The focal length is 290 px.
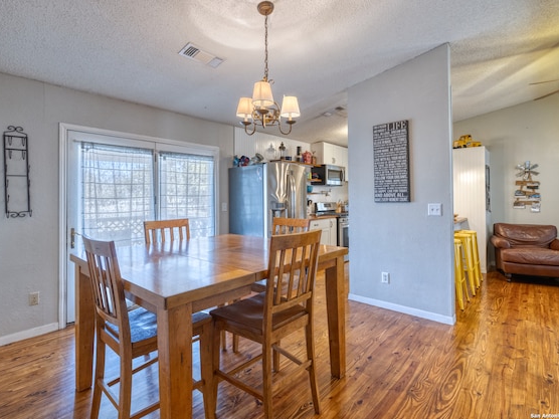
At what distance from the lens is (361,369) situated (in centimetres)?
208

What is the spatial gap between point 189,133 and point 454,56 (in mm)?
3234

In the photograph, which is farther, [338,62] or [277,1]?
[338,62]

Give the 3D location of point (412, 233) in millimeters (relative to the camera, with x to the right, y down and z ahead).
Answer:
(1397, 252, 3028)

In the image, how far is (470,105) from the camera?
4684 mm

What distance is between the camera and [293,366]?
2144 mm

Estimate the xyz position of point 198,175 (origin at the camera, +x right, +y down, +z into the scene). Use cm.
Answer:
(-109, -46, 404)

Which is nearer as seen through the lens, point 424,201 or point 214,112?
point 424,201

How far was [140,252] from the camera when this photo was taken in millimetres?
2030

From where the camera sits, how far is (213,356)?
1.69 meters

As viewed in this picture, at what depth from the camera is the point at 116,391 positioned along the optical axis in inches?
76.1

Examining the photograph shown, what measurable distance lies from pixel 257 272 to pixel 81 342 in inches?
53.0

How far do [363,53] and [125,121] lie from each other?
8.59 feet

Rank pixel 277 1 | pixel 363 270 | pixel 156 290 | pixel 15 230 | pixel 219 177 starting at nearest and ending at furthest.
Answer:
pixel 156 290, pixel 277 1, pixel 15 230, pixel 363 270, pixel 219 177

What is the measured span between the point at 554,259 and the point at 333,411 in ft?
13.3

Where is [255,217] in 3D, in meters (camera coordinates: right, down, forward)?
(-0.32, 0.11, 4.13)

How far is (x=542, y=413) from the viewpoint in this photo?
1.57 m

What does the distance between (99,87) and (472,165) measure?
203 inches

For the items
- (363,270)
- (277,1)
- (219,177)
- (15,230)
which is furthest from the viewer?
(219,177)

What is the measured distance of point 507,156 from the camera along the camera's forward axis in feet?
16.4

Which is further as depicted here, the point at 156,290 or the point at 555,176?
the point at 555,176

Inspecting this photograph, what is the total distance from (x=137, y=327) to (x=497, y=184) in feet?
19.3

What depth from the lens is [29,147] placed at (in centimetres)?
272
